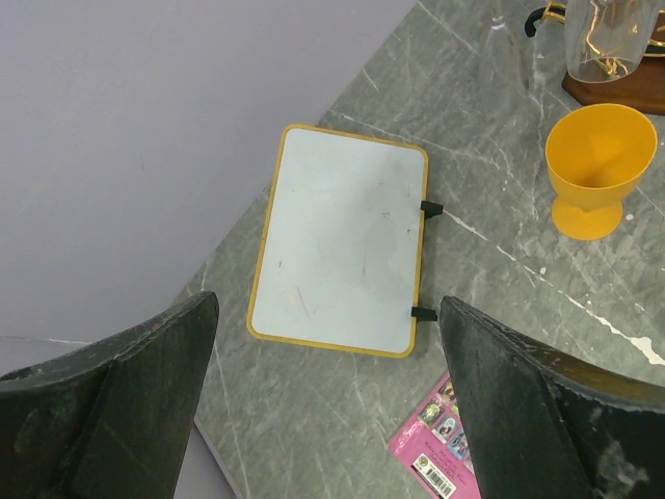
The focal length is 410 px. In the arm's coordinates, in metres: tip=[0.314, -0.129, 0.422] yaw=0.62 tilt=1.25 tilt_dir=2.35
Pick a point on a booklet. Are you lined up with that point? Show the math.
Booklet: pixel (430, 446)
Going straight down, the gripper lands at: (483, 368)
Gap right in the picture ~ -0.071 m
Gap up in the picture ~ -0.089 m
Picture right, in the arm's axes = (cos(yaw), sin(yaw)) = (cos(0.62), sin(0.62)) = (0.814, 0.581)
Picture up, in the arm's axes = (-sin(yaw), cos(yaw)) = (-0.581, 0.814)
Move = gap right * picture right + gap up * picture up = -0.071 * (0.814, 0.581) + (-0.089) * (-0.581, 0.814) = (-0.006, -0.114) m
Goal = tip + move = (0.314, -0.129) + (-0.006, -0.114) = (0.308, -0.243) m
Length of the move = sqrt((-0.006)**2 + (-0.114)**2) = 0.114 m
Lined up (within 0.02 m)? 0.114 >= 0.02, so no
